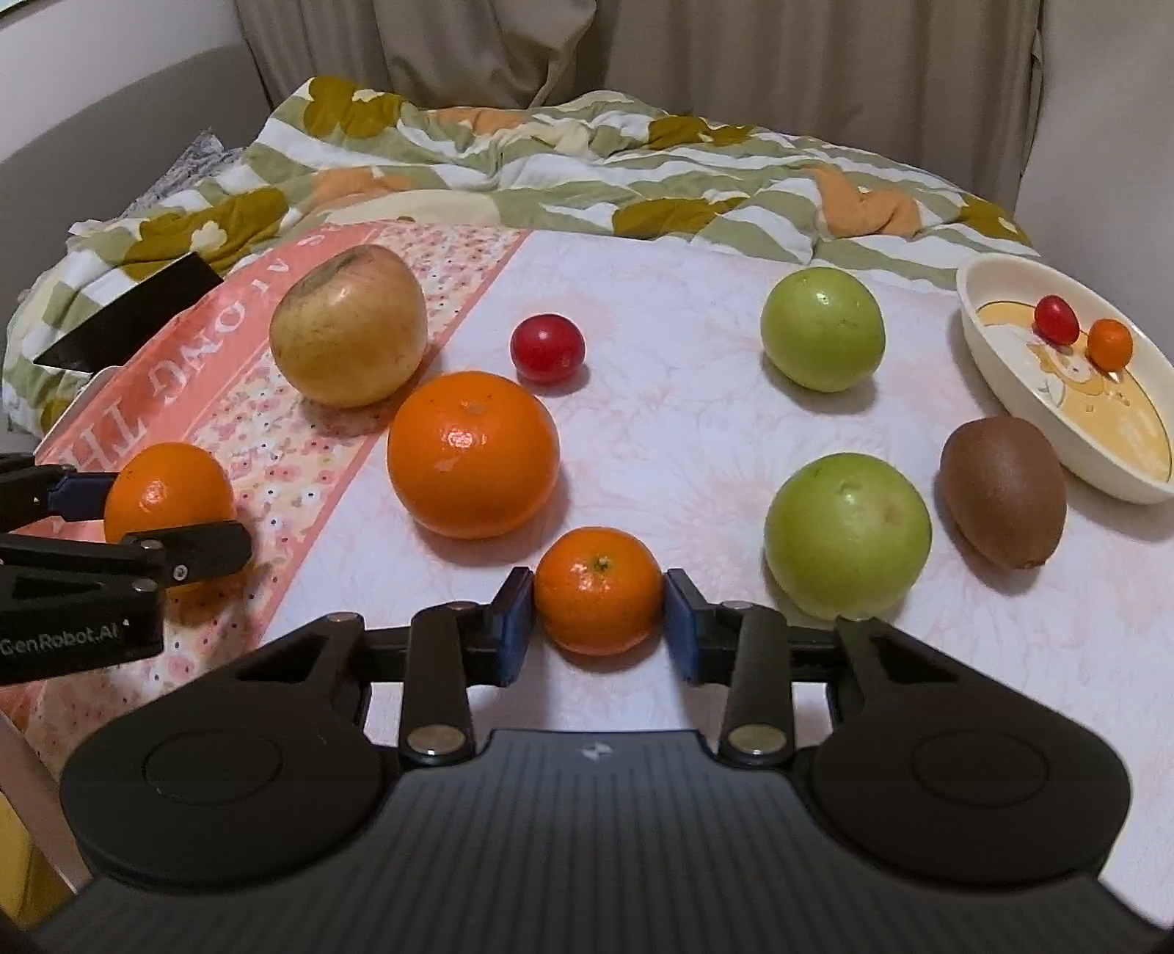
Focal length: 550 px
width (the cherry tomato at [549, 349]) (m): 0.03
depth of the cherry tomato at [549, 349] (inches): 9
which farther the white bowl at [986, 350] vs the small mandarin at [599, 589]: white bowl
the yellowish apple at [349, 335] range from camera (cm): 19
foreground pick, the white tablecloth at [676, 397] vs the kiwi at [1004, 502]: kiwi
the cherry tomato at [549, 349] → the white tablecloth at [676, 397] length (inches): 2
